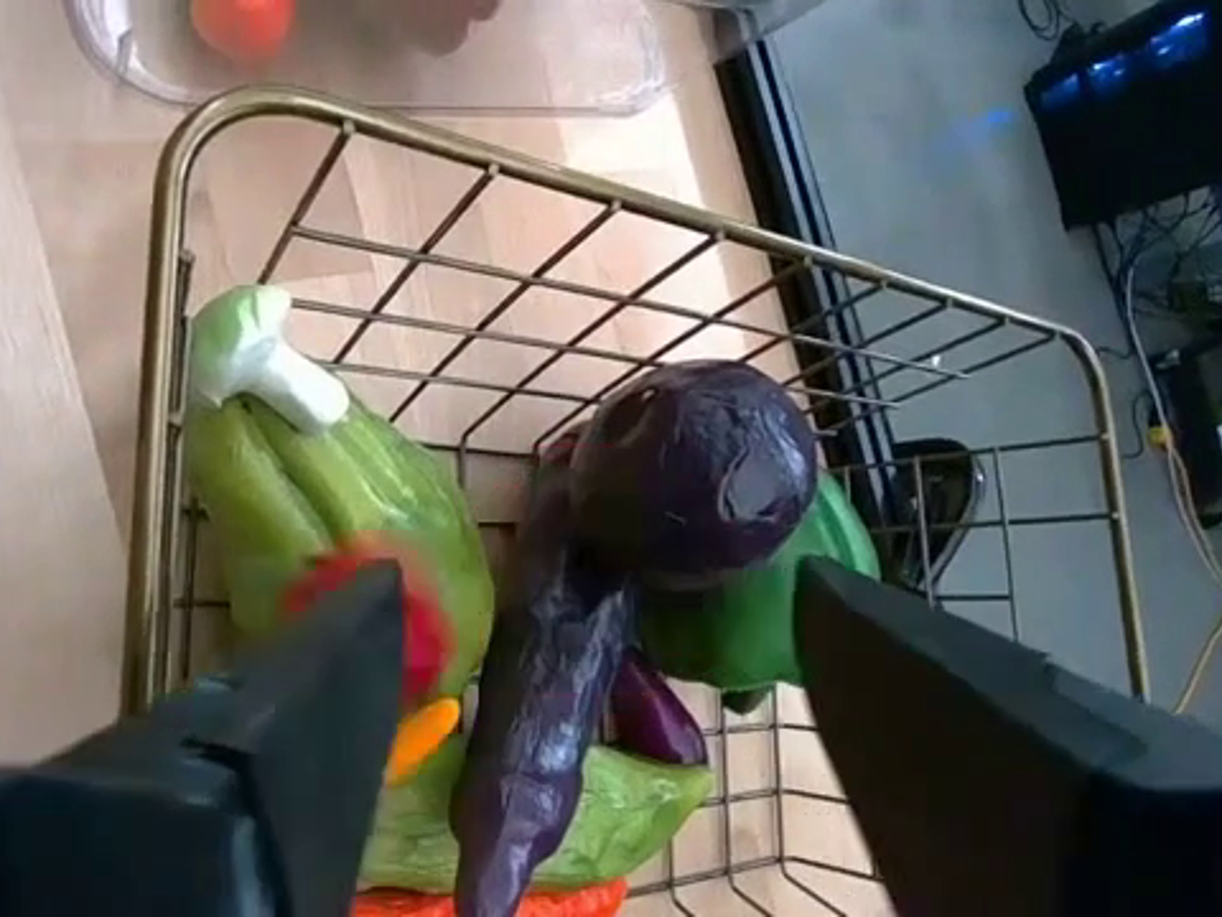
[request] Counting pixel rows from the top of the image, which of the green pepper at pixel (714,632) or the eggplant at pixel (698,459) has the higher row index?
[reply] the green pepper
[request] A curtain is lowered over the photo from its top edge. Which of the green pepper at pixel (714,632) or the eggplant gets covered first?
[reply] the eggplant
